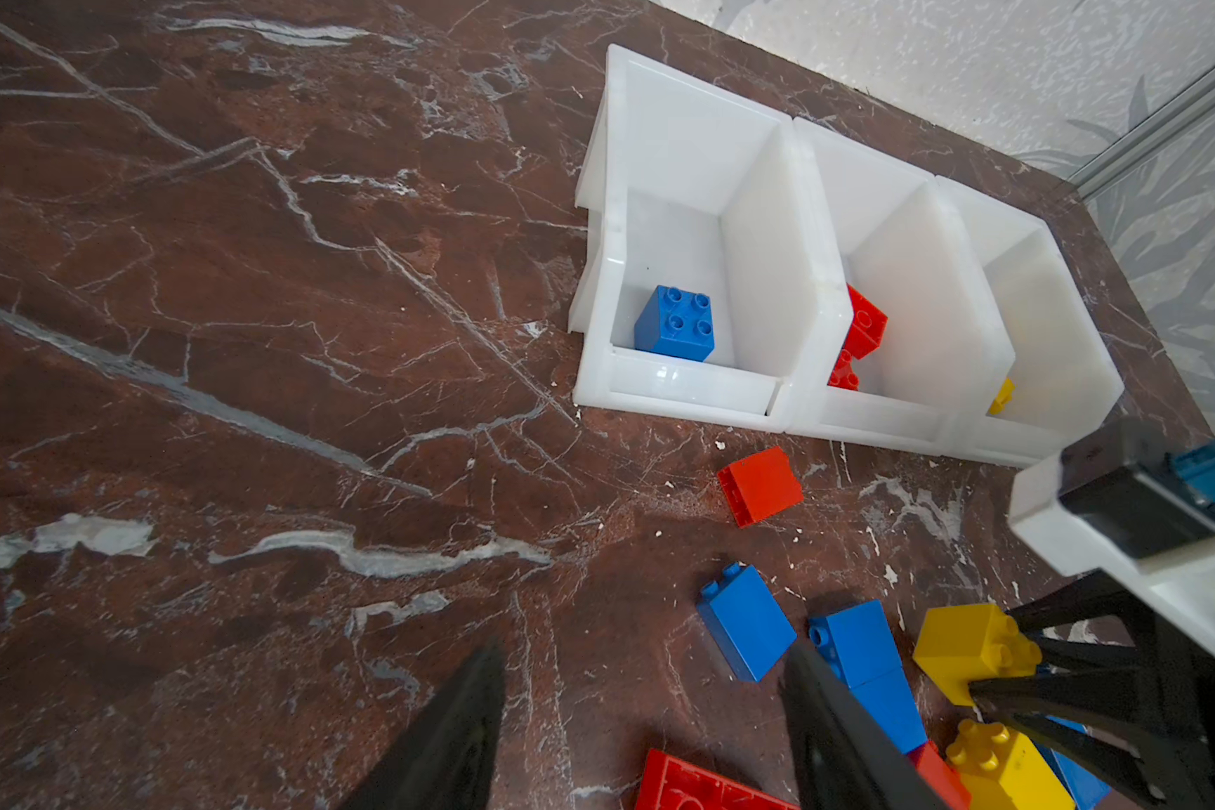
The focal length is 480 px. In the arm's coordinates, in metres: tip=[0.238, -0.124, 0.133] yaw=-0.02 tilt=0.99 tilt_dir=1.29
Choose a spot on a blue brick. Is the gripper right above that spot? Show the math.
Blue brick: at (746, 622)
Spot straight below the gripper: (528, 671)
Offset right in the image ≈ 0.098 m
Offset up in the image ≈ 0.018 m
Image right, in the arm's axes = (cos(yaw), sin(yaw)) = (cos(-0.02), sin(-0.02)) = (1.000, -0.020)
Image up, in the arm's axes = (-sin(yaw), cos(yaw)) = (0.020, 1.000)
Move = offset right × image right + offset up × image up = 0.098 × (1.000, -0.020) + 0.018 × (0.020, 1.000) = (0.098, 0.016) m
Target = tip + move = (0.238, -0.124) + (0.098, 0.016) = (0.336, -0.108) m
Distance to move = √(0.098² + 0.016²) = 0.099 m
Lined up (within 0.02 m)? 0.099 ≥ 0.02, so no
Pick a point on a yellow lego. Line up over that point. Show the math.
Yellow lego: at (970, 645)
Spot straight below the gripper: (528, 671)
Offset right in the image ≈ 0.205 m
Offset up in the image ≈ 0.007 m
Image right, in the arm's axes = (cos(yaw), sin(yaw)) = (cos(-0.02), sin(-0.02)) = (1.000, -0.020)
Image up, in the arm's axes = (-sin(yaw), cos(yaw)) = (0.020, 1.000)
Move = offset right × image right + offset up × image up = 0.205 × (1.000, -0.020) + 0.007 × (0.020, 1.000) = (0.205, 0.003) m
Target = tip + move = (0.238, -0.124) + (0.205, 0.003) = (0.443, -0.121) m
Distance to move = √(0.205² + 0.003²) = 0.205 m
Lined up already (within 0.02 m)? 0.205 ≥ 0.02, so no
